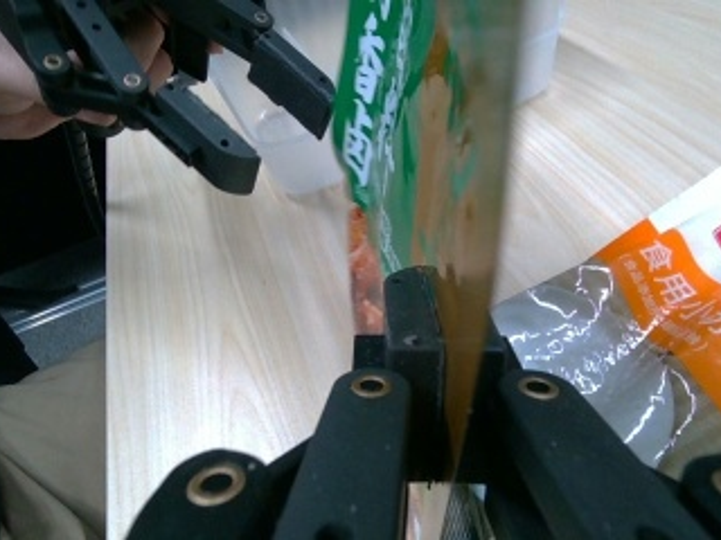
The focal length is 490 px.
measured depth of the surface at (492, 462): 7 centimeters
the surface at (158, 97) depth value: 16 centimeters
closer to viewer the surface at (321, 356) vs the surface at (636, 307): the surface at (636, 307)
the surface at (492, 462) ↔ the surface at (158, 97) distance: 15 centimeters
